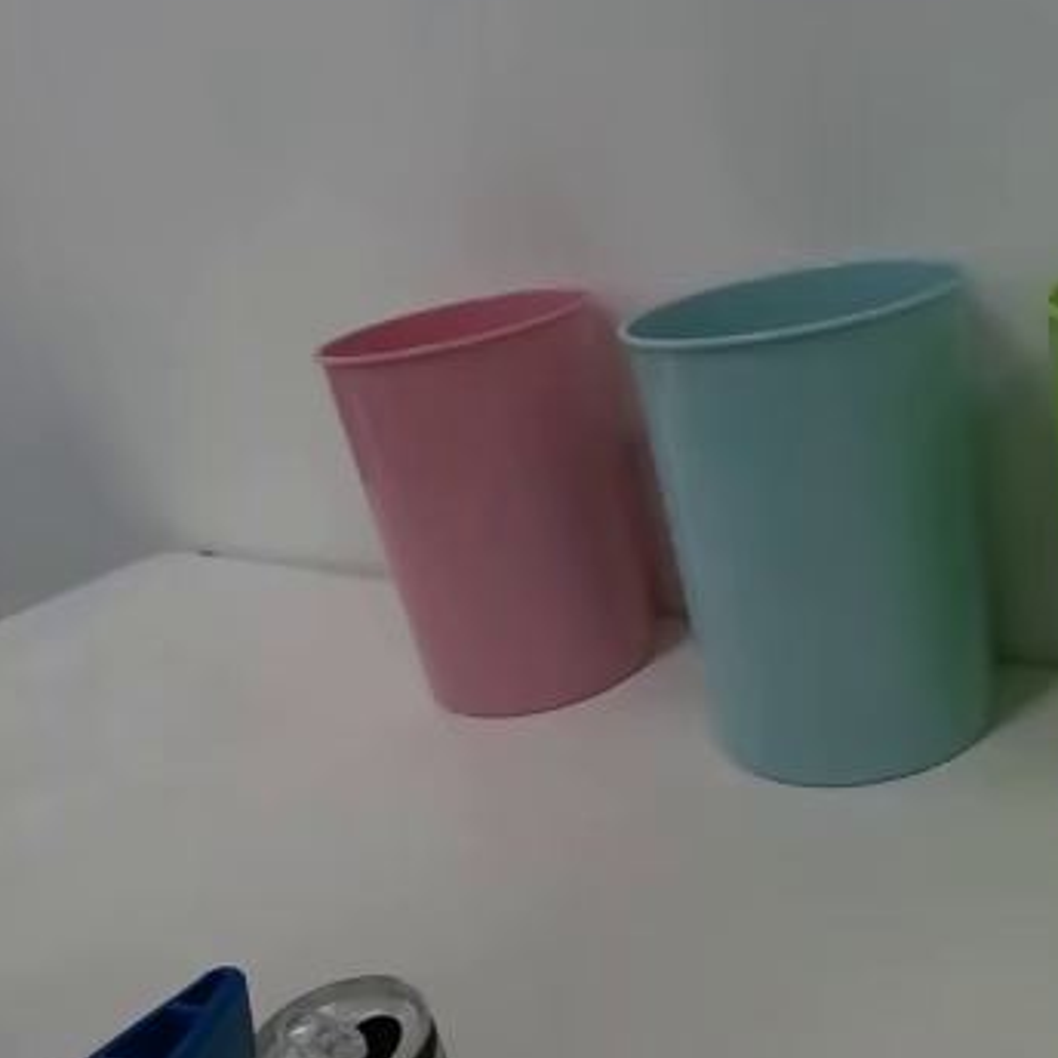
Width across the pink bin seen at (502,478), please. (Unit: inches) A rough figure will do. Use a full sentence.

To fit around the pink bin seen at (502,478), the fingers should spread 6 inches.

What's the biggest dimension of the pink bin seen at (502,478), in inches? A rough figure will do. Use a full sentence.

The overall length of the pink bin seen at (502,478) works out to 10 inches.

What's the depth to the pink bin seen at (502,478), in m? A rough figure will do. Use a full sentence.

Relative to the camera, the pink bin seen at (502,478) sits at a depth of 0.66 metres.

